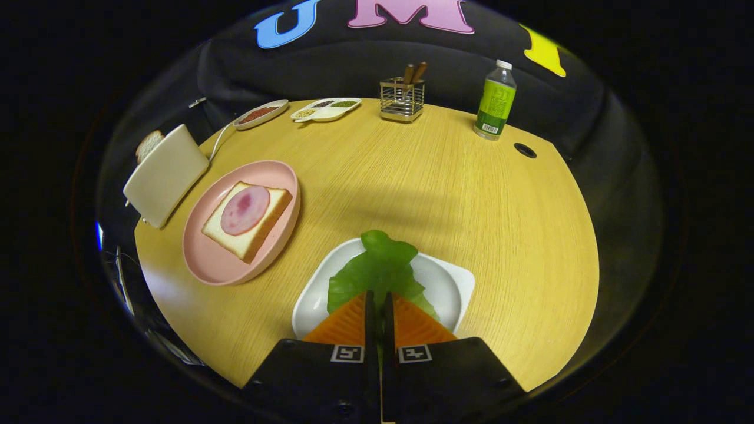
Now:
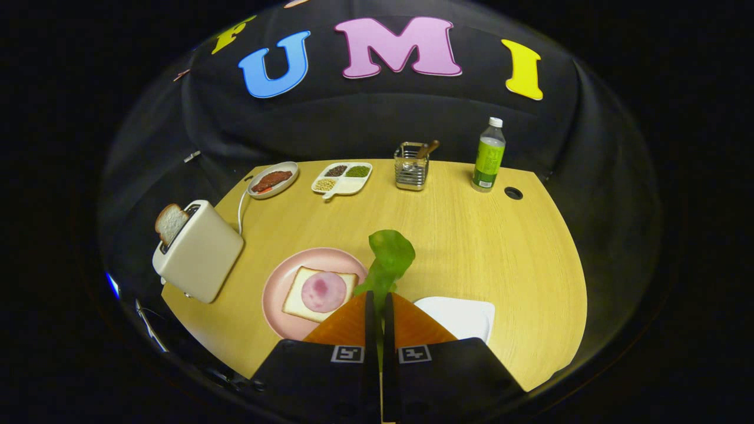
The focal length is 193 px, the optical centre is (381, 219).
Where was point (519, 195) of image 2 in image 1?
[532, 155]
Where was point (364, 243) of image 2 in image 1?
[319, 163]
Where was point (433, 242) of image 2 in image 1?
[405, 172]
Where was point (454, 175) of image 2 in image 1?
[454, 119]
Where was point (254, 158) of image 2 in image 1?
[253, 100]
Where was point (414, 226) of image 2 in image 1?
[386, 152]
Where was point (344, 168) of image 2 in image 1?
[331, 102]
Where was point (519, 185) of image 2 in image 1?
[534, 146]
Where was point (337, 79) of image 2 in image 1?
[341, 29]
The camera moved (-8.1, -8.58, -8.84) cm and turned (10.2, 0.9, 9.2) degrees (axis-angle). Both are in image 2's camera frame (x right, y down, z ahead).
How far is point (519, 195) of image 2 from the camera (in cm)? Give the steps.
In image 1: (532, 155)
Lens distortion: too large to triangulate
Estimated depth: about 43.4 cm
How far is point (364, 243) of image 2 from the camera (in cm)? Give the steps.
In image 1: (319, 163)
Lens distortion: too large to triangulate
Estimated depth: about 38.0 cm
